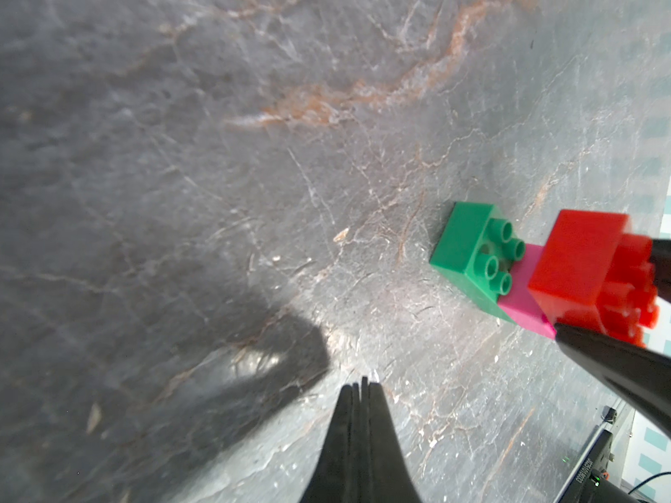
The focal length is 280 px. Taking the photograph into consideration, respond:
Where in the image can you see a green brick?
(470, 252)

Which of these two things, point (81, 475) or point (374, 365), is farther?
point (374, 365)

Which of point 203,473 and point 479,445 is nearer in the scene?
point 203,473

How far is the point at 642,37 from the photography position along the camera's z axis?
224 mm

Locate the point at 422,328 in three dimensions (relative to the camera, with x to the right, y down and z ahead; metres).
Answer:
(0.041, 0.034, 0.130)

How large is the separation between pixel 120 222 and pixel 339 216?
58 millimetres

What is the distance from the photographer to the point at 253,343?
0.089 metres

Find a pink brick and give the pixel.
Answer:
(526,299)

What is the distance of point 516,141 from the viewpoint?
0.478 ft

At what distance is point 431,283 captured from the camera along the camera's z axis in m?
0.128

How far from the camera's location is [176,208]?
0.072 metres

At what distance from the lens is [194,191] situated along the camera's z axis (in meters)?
0.074

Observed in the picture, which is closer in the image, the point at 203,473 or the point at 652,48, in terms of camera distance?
the point at 203,473

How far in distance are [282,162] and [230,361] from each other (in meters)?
0.057

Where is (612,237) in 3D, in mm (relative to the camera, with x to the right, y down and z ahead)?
(86, -4, 81)

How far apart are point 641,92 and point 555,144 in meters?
0.192

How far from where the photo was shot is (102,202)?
0.215 ft

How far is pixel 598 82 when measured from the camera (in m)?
0.190

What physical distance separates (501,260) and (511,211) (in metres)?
0.053
